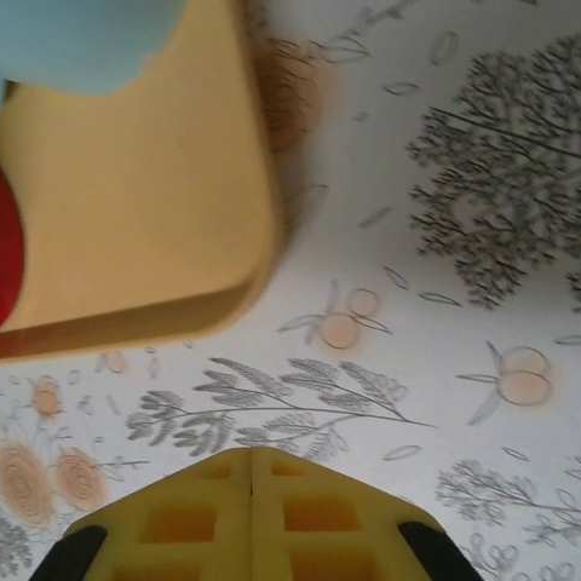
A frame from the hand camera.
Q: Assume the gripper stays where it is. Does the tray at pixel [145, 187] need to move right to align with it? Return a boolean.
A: true
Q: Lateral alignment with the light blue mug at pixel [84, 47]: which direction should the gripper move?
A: left
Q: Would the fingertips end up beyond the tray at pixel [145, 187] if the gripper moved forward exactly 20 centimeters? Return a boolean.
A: true
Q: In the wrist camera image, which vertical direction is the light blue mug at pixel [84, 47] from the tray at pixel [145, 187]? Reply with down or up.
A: up
